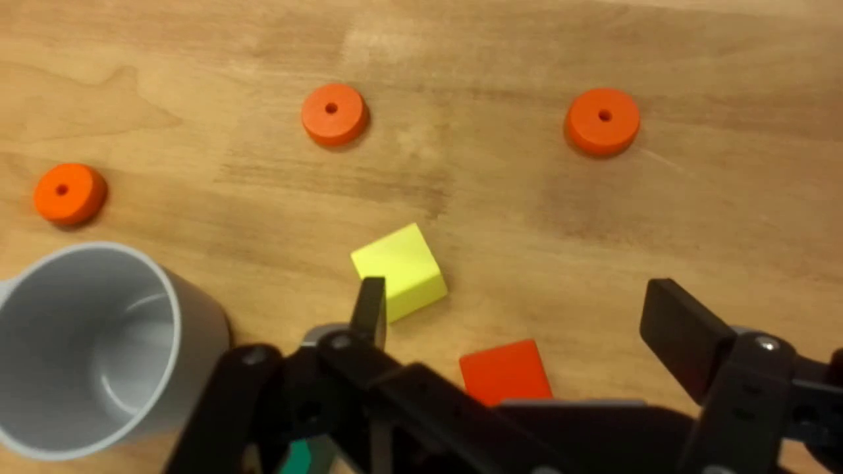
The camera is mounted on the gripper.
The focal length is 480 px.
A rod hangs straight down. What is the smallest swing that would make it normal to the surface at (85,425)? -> 87°
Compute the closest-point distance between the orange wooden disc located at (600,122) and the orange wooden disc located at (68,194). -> 10.1 inches
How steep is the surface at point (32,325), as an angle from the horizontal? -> 85°
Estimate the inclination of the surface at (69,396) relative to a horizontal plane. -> 90°
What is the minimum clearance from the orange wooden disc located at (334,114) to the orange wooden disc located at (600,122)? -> 4.2 inches
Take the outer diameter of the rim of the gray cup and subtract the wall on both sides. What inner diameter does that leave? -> 3.1 inches
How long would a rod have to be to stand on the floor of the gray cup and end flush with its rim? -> 2.2 inches
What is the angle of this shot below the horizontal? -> 71°
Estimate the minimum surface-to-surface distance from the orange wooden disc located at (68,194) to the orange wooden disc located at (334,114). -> 4.6 inches
